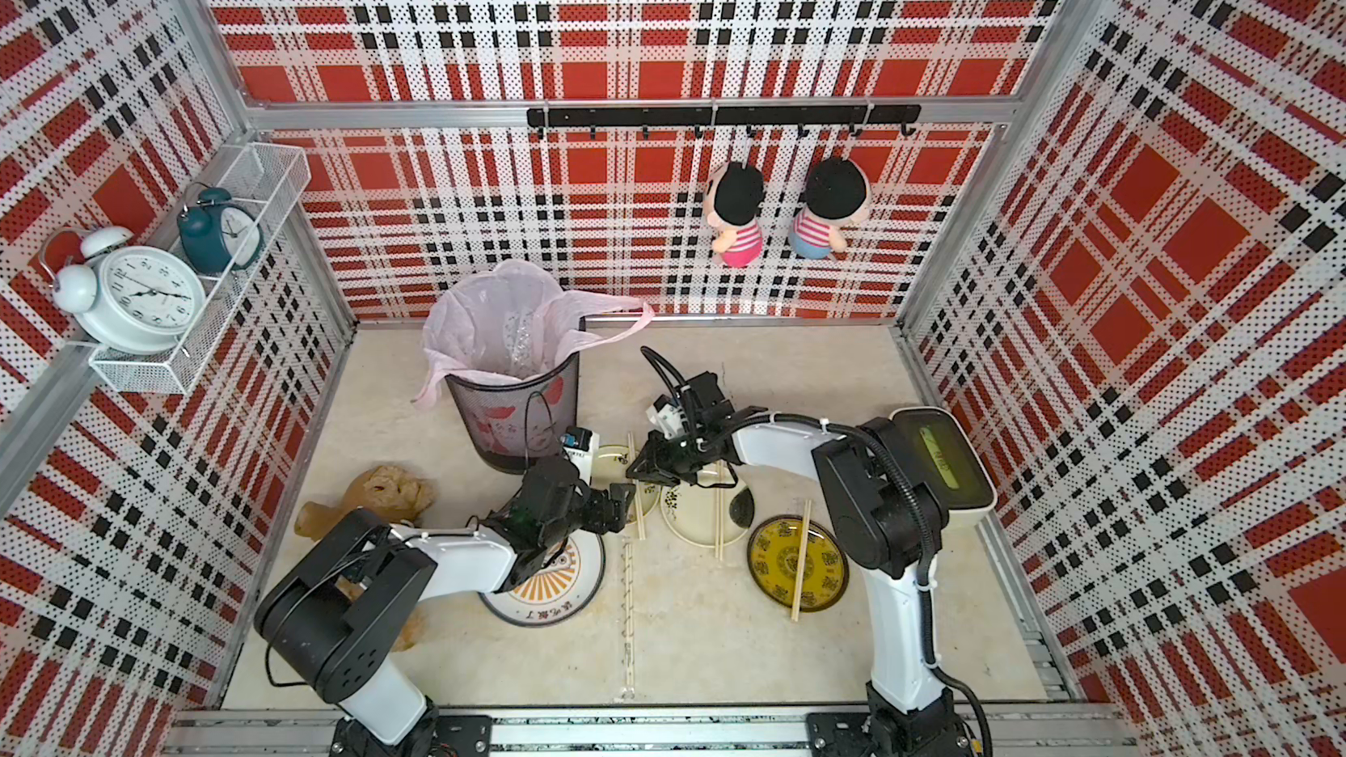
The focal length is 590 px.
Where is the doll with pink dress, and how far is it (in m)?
(739, 243), 1.005 m
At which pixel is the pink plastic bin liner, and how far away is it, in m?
(498, 321), 0.967 m
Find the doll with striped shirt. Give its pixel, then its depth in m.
(815, 234), 1.007 m
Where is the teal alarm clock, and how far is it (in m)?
(237, 238), 0.762 m
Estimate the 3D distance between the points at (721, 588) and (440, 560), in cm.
50.0
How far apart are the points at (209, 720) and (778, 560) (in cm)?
81.8
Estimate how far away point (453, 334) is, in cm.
90.3
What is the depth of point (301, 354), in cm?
111.2
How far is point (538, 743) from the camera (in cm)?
76.6
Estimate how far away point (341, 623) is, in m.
0.46
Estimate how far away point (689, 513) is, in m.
0.95
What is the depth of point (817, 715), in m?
0.77
